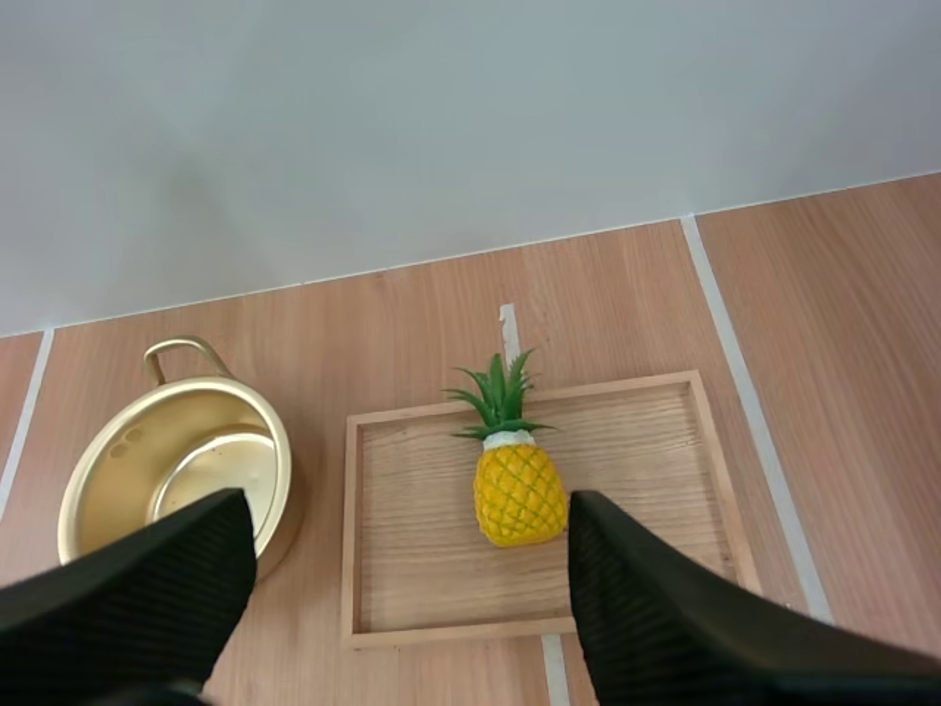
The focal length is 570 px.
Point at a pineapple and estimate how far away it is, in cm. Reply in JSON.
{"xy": [521, 506], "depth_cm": 34.0}
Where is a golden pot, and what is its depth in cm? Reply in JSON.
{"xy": [197, 437], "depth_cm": 45.4}
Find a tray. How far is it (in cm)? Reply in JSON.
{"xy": [427, 580], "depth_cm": 38.5}
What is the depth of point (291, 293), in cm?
52.5
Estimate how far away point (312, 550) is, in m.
0.416
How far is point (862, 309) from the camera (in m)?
0.420
